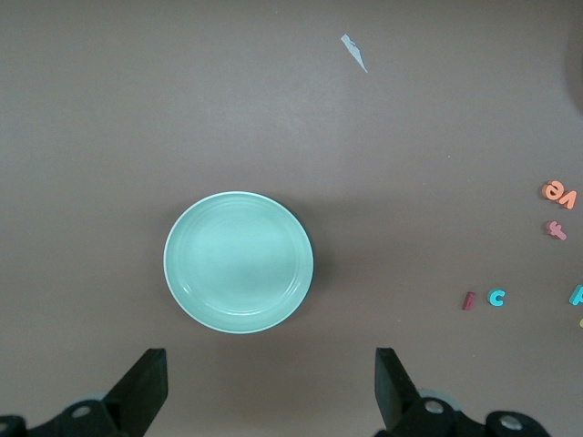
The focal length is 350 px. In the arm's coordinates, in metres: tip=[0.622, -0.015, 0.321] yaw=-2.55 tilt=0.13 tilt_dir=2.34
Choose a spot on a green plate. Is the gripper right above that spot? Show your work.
Green plate: at (240, 259)
Where the gripper would land: (280, 217)
Offset right in the picture ≈ -0.058 m
Offset up in the picture ≈ -0.060 m
Picture right, in the arm's axes = (cos(yaw), sin(yaw)) = (cos(-2.55), sin(-2.55)) = (-0.830, -0.558)
Picture up, in the arm's axes = (-sin(yaw), cos(yaw)) = (0.558, -0.830)
Move = offset right * picture right + offset up * picture up = -0.058 * (-0.830, -0.558) + (-0.060) * (0.558, -0.830) = (0.015, 0.082) m
Goal = tip + move = (0.622, -0.015) + (0.015, 0.082) = (0.637, 0.067) m
Distance to move = sqrt(0.015^2 + 0.082^2) = 0.083 m
Lined up (within 0.02 m)? 0.083 >= 0.02, so no
